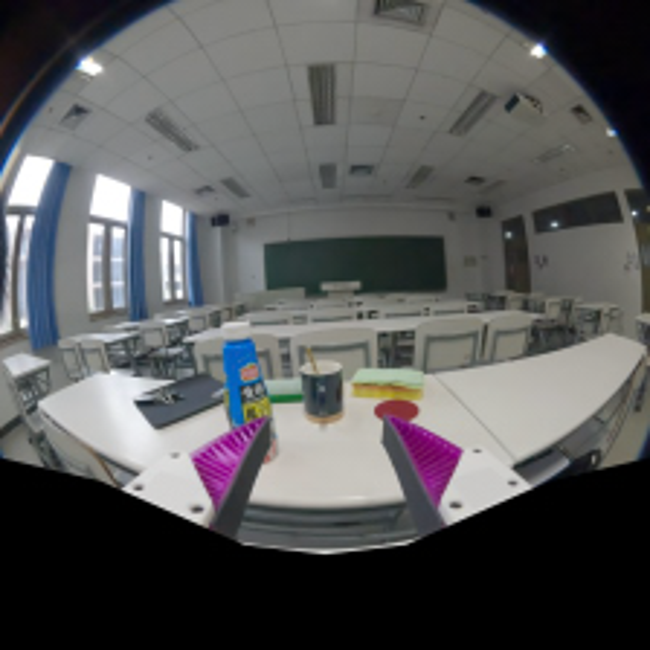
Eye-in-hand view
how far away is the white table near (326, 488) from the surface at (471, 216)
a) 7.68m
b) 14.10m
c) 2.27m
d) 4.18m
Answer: a) 7.68m
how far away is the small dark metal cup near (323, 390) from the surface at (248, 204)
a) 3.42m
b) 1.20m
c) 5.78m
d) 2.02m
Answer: c) 5.78m
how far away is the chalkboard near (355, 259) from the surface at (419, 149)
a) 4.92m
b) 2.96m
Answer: b) 2.96m
